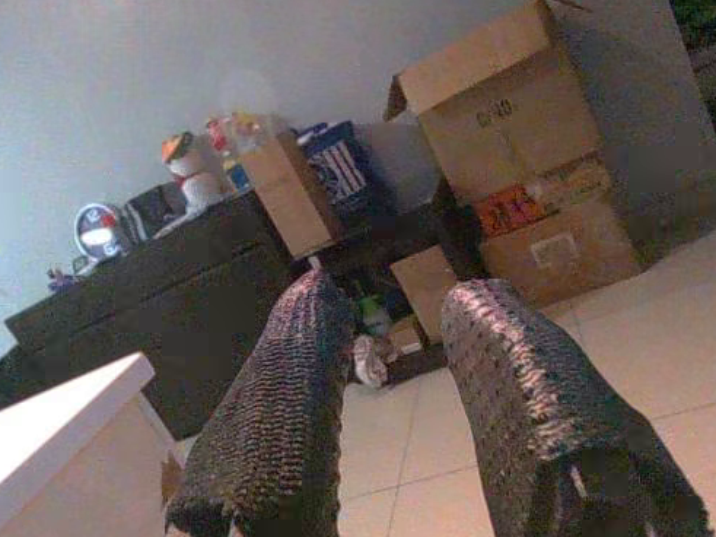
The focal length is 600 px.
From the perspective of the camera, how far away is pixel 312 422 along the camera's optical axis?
0.213 ft

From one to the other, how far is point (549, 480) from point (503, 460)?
0.011 meters

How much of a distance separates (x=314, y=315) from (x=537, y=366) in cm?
3.0

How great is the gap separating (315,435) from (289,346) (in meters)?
0.013

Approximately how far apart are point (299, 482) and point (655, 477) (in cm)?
3.6

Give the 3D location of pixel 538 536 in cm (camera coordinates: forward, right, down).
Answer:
(6.3, 1.9, 2.8)

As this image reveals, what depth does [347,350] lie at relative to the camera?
0.089m

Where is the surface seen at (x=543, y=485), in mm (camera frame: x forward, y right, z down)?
(61, 19, 22)

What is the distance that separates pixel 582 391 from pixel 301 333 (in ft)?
0.113

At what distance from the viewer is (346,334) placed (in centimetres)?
8.8

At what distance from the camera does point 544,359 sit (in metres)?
0.071

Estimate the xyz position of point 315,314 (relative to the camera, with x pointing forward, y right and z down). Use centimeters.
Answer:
(8.1, -0.6, 0.6)

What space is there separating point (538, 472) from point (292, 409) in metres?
0.027

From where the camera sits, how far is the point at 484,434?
0.079 meters

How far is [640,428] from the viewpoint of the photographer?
64 millimetres

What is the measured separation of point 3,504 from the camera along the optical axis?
0.563 m

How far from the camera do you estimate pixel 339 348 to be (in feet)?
0.266

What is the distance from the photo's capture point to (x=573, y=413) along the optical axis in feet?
0.207
